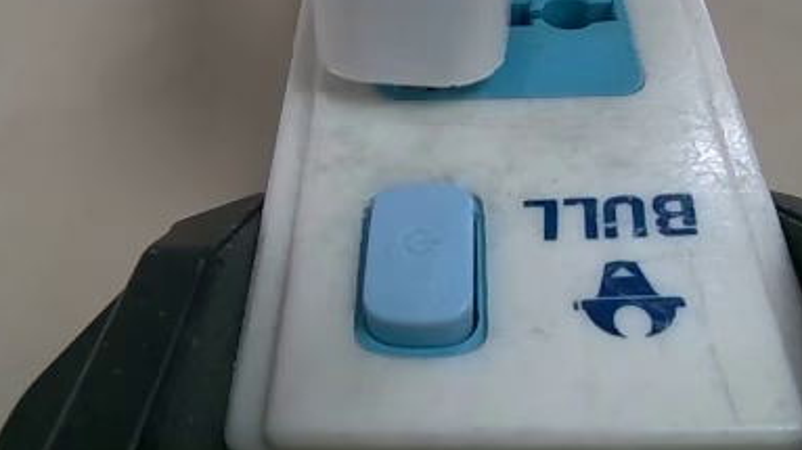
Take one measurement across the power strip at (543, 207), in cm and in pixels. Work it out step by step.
Real size ≈ 5.9 cm
Edge pixels: (249, 307), (748, 139)
Size in the image = √((748 − 249)² + (307 − 139)²) = 527 px
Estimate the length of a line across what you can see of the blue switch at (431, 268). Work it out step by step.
Real size ≈ 1.2 cm
Edge pixels: (362, 270), (479, 268)
Size in the image = √((479 − 362)² + (270 − 268)²) = 117 px
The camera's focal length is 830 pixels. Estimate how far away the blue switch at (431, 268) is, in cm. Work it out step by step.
Depth = focal length × real size ÷ size in the image = 830 × 1.2 ÷ 117 = 8.5 cm
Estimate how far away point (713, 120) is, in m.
0.099
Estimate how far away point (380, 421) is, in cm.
7.4
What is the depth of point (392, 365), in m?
0.078
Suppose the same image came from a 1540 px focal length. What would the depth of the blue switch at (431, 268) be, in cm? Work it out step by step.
Depth = focal length × real size ÷ size in the image = 1540 × 1.2 ÷ 117 = 15.8 cm
